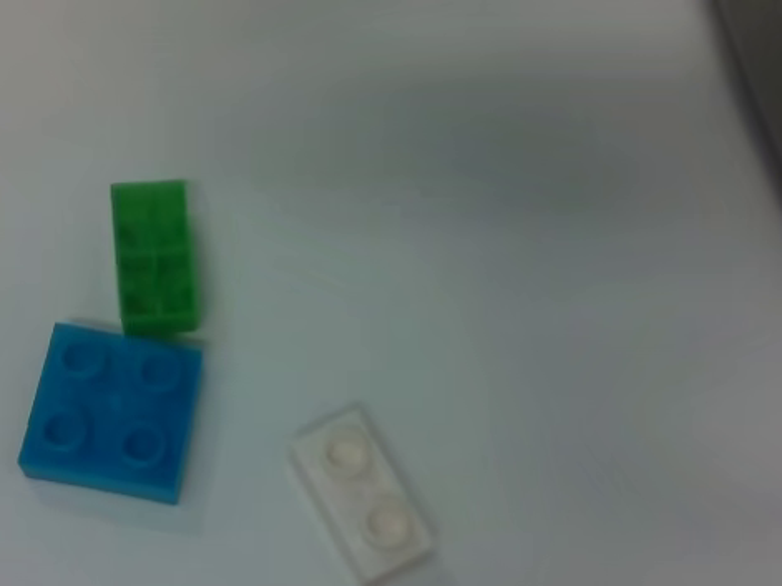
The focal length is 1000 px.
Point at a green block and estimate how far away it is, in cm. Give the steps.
Location: (153, 231)
Edge pixels: (149, 183), (162, 335)
Size in the image = sqrt((162 - 149)^2 + (335 - 183)^2) = 153 px
Physical size ≈ 3.3 cm
Distance = focal length * physical size / size in the image = 1000 * 3.3 / 153 = 21.6 cm
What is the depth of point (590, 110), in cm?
23.6
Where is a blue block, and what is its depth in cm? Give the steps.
Location: (112, 410)
Edge pixels: (35, 398), (191, 427)
Size in the image = sqrt((191 - 35)^2 + (427 - 398)^2) = 159 px
Physical size ≈ 3.1 cm
Distance = focal length * physical size / size in the image = 1000 * 3.1 / 159 = 19.5 cm
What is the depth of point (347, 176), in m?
0.227
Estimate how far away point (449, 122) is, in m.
0.233
